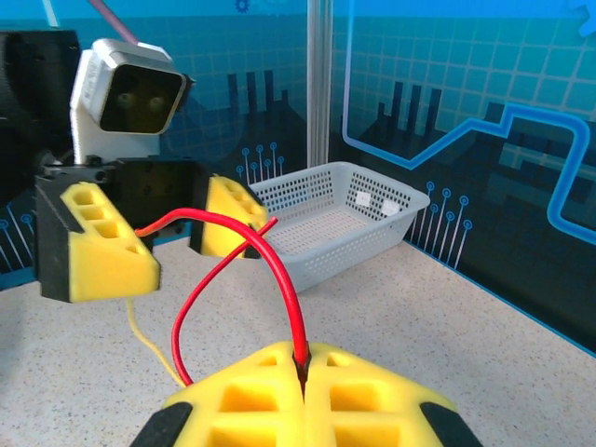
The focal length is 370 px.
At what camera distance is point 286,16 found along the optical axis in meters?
0.76

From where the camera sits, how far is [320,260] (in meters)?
0.57

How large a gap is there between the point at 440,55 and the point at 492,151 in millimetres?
180

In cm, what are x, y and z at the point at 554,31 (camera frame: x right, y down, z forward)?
(32.2, -24.7, 45.5)

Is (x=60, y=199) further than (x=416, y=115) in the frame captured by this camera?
No

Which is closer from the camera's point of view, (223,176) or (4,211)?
(223,176)

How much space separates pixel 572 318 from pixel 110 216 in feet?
2.04

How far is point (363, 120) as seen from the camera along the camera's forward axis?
79.1 centimetres

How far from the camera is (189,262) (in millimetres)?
688

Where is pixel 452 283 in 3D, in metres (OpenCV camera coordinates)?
(0.264, 0.097, 0.629)

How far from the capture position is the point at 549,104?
481mm

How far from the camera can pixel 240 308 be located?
579 mm

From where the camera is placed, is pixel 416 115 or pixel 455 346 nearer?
pixel 455 346

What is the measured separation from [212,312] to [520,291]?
49.6cm

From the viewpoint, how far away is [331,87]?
2.791 ft

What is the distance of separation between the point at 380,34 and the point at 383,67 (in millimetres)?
59

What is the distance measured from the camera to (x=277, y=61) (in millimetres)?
795

